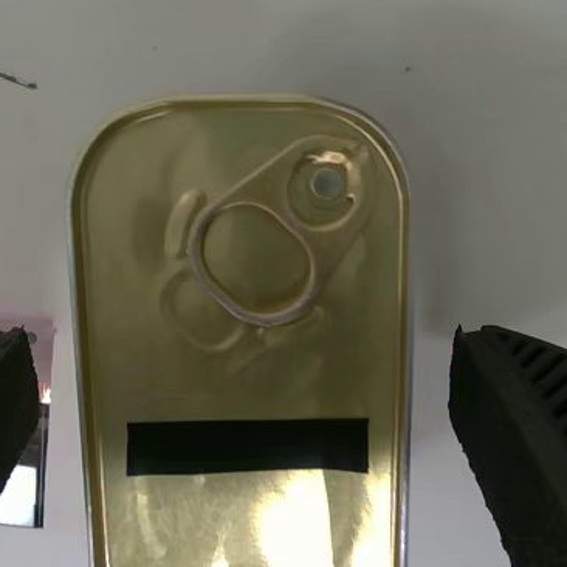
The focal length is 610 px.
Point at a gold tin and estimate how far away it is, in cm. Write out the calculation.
Location: (240, 384)
Edge pixels: (79, 384), (407, 379)
Apparent size = sqrt((407 - 79)**2 + (384 - 379)**2) = 328 px
Physical size ~ 5.9 cm
Depth = focal length * physical size / apparent size = 610 * 5.9 / 328 = 11.0 cm
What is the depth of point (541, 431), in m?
0.083
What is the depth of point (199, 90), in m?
0.145
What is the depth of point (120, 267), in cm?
10.6
